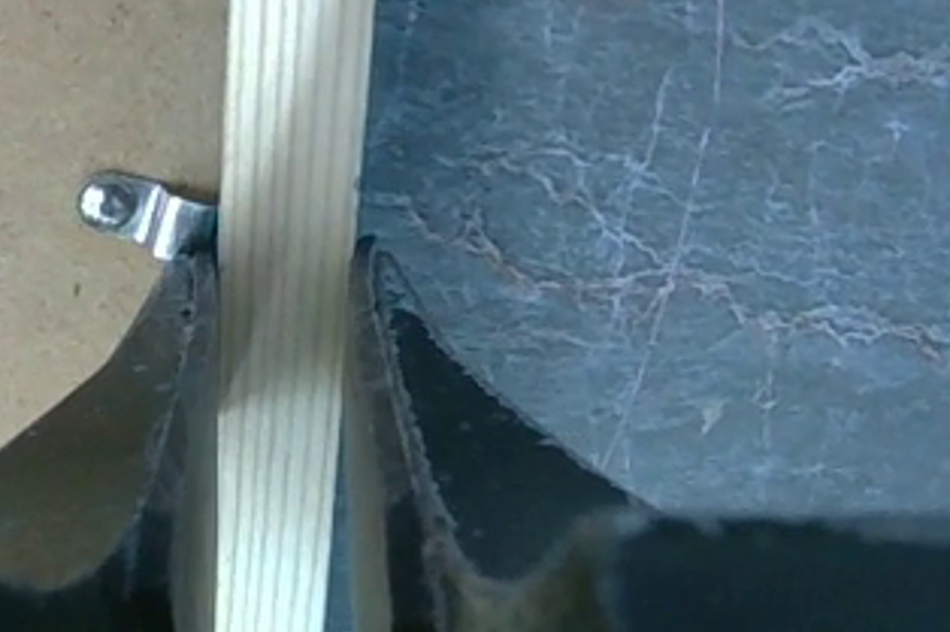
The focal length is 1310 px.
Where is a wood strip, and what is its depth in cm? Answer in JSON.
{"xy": [267, 609], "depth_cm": 16.7}
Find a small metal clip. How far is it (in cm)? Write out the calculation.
Location: (134, 210)
Endpoints: (85, 186), (203, 241)
Size in pixels = sqrt((203 - 85)**2 + (241 - 186)**2) = 130 px
Actual size ~ 1.5 cm
Distance = focal length * actual size / size in pixels = 1310 * 1.5 / 130 = 15.1 cm
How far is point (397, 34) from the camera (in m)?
0.154
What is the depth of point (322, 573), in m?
0.168
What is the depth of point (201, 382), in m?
0.108
